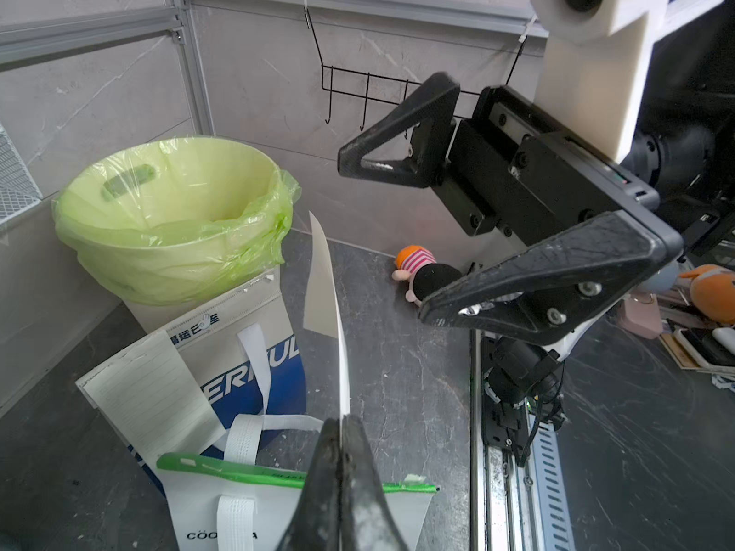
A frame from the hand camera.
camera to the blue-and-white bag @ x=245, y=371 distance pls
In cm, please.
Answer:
36
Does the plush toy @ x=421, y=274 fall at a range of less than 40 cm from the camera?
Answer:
No.
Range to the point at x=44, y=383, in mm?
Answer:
474
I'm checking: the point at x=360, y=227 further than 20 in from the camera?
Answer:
Yes.
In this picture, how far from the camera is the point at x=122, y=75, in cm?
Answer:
51
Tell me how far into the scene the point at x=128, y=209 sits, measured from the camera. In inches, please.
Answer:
17
